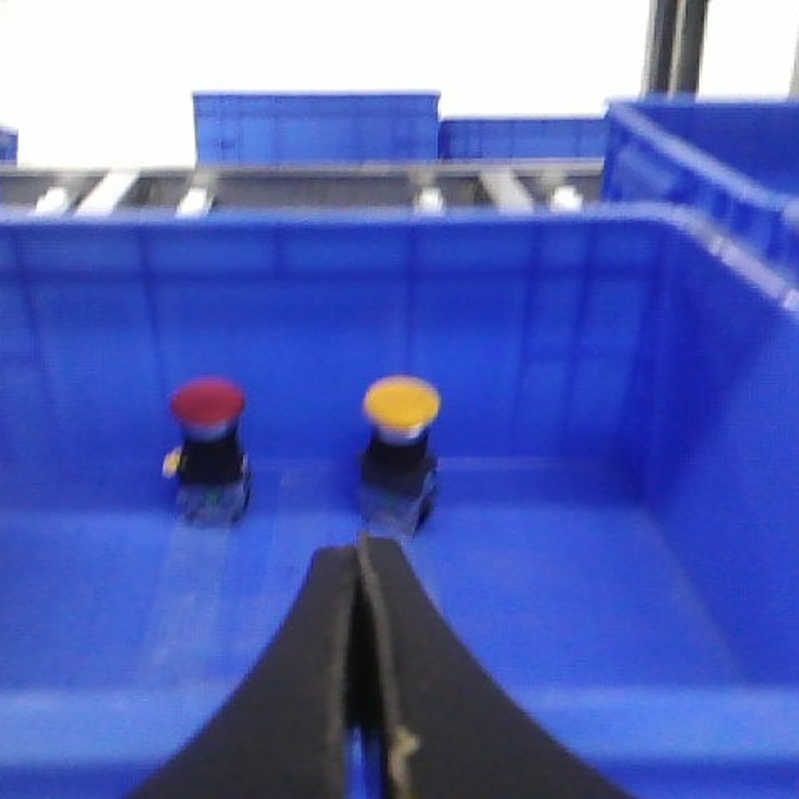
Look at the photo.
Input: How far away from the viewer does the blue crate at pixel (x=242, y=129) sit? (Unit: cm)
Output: 117.1 cm
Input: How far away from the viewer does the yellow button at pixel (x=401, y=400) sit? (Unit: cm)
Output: 39.5 cm
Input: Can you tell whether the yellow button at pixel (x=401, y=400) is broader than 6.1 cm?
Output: no
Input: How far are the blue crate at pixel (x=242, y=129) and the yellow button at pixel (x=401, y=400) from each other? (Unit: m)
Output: 0.879 m
